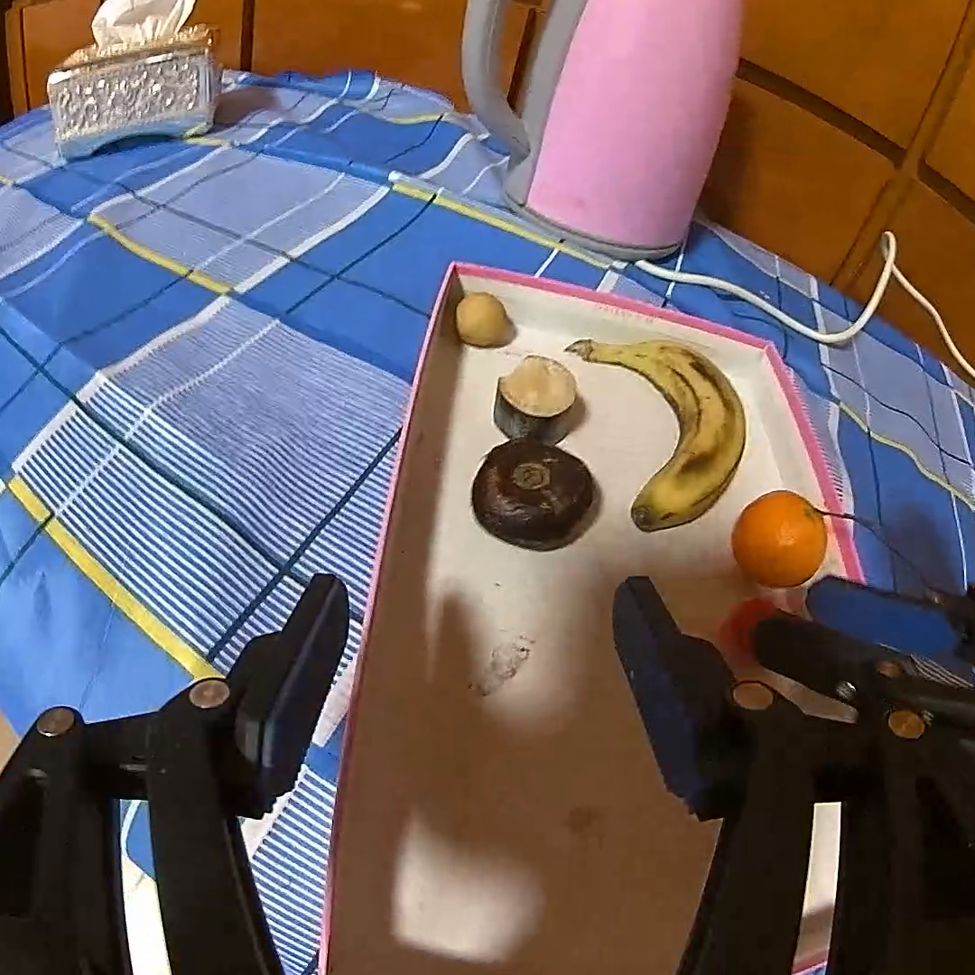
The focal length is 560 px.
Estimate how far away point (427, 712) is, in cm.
15.4
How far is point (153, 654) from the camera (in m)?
0.146
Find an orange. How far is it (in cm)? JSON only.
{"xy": [781, 535], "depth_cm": 19.0}
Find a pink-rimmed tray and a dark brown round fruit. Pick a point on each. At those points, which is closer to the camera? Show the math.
Pink-rimmed tray: at (510, 833), depth ≈ 13.3 cm
Dark brown round fruit: at (530, 487), depth ≈ 19.1 cm
Comparison: 13.3 < 19.1
Closer: pink-rimmed tray
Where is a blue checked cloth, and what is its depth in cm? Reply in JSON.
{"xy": [124, 381], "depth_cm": 21.4}
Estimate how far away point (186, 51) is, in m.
0.352
